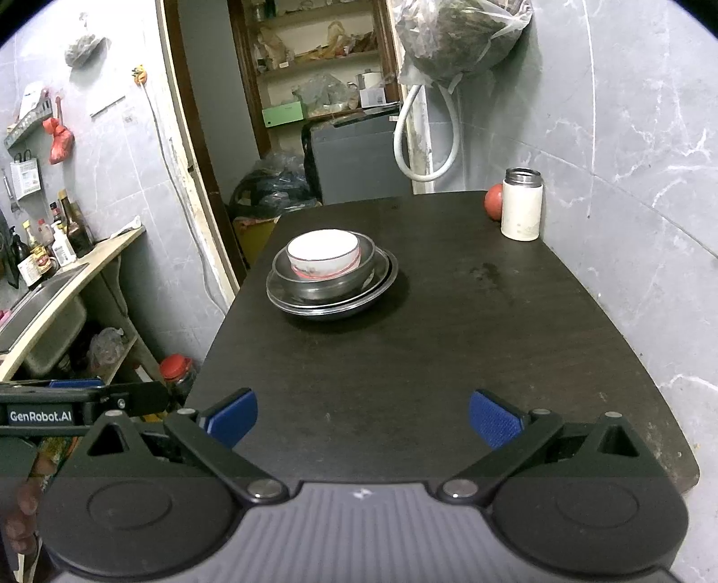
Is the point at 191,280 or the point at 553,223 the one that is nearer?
the point at 553,223

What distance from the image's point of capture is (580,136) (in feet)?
1.011

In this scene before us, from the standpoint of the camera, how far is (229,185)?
201.8cm

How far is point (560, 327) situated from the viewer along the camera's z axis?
0.321 meters

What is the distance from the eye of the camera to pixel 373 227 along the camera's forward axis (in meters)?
0.597

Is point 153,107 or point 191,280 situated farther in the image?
point 191,280

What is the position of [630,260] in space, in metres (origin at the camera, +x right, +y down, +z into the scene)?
(0.285, -0.049, 0.269)

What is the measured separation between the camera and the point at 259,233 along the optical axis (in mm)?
1920

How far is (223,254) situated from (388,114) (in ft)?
2.672

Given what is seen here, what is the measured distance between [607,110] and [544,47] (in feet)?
0.533

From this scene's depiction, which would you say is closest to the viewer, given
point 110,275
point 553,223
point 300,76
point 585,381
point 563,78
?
point 585,381

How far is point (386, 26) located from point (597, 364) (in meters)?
2.116

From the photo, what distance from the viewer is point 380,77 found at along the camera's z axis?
1.718 metres

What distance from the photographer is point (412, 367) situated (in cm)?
31.5

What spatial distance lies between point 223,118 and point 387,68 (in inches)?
42.91

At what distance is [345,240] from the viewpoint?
39.8cm

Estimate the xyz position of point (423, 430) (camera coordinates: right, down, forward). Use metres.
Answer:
(0.048, 0.101, 0.254)
